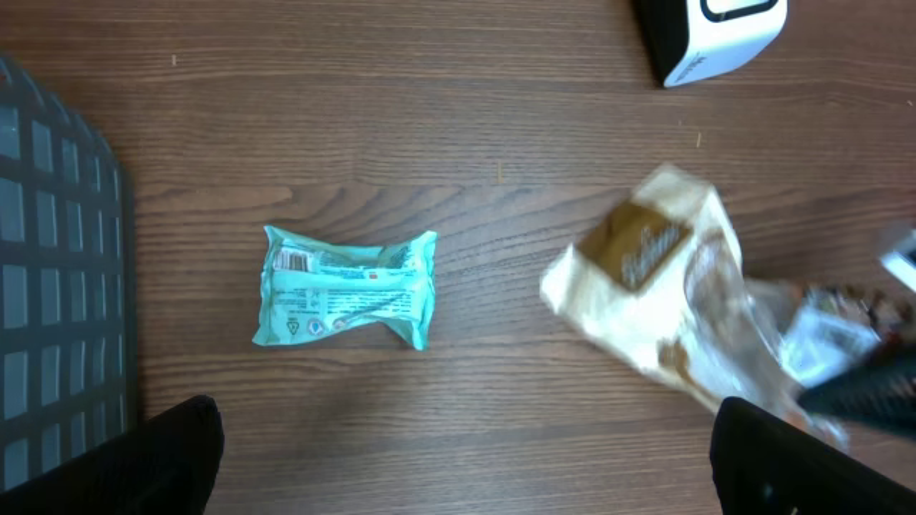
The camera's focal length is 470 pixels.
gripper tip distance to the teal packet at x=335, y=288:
240 mm.
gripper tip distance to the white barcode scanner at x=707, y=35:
373 mm.
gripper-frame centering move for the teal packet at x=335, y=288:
Left by 86 mm; down by 86 mm.
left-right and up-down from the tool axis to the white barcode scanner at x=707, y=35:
Right by 186 mm; up by 71 mm.
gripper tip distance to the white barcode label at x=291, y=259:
256 mm.
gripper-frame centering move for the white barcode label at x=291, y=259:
Left by 117 mm; down by 70 mm.
